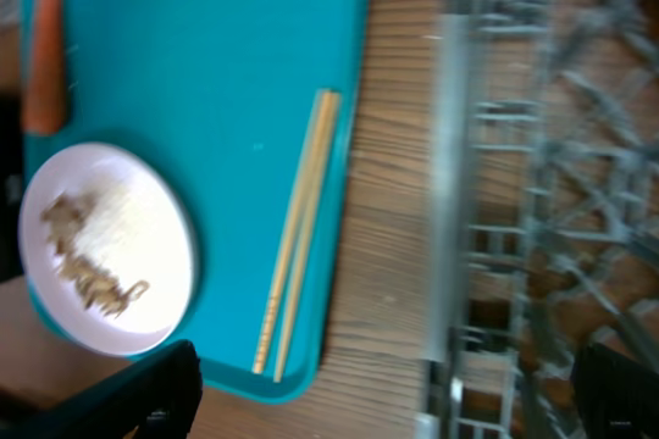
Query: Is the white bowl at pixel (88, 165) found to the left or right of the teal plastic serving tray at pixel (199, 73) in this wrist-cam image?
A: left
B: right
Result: A
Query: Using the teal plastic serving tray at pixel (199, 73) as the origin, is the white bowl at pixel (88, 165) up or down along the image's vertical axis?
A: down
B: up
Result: A
